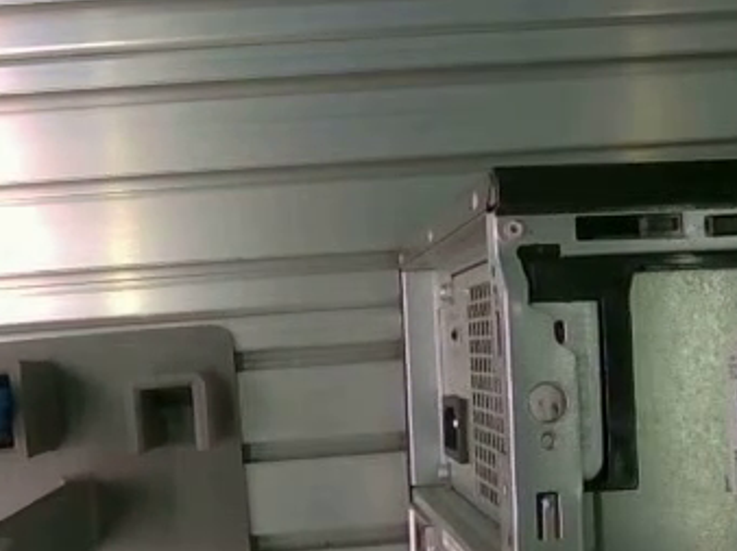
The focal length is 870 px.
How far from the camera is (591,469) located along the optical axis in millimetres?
206

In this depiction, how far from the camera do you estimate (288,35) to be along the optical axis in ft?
1.251

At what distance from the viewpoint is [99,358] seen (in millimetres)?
356

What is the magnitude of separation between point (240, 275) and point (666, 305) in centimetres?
19.7

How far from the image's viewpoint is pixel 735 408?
0.223m

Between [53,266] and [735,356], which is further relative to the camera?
[53,266]

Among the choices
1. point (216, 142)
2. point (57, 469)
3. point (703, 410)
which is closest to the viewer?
point (703, 410)

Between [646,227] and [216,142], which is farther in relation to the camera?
[216,142]

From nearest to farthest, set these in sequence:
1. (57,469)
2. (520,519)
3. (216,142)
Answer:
(520,519)
(57,469)
(216,142)

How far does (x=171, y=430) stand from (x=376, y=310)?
0.330 feet

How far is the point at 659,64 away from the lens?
0.396 metres

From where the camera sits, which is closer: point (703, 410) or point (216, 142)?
point (703, 410)

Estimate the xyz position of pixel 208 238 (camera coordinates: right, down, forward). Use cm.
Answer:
(-6.9, -1.6, 37.1)

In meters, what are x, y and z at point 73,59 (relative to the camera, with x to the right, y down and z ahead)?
(-0.129, -0.094, 0.371)

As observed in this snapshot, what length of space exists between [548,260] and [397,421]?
6.97 inches

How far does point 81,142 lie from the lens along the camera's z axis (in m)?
0.369

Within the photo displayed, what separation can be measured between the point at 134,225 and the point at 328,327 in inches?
3.72

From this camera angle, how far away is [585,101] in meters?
0.391

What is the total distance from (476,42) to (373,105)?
54mm

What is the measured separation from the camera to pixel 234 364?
1.190 feet

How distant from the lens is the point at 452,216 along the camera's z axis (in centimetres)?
25.7

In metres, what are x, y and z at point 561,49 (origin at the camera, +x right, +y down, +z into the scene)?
(0.084, -0.100, 0.392)

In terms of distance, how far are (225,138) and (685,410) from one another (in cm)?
22.9
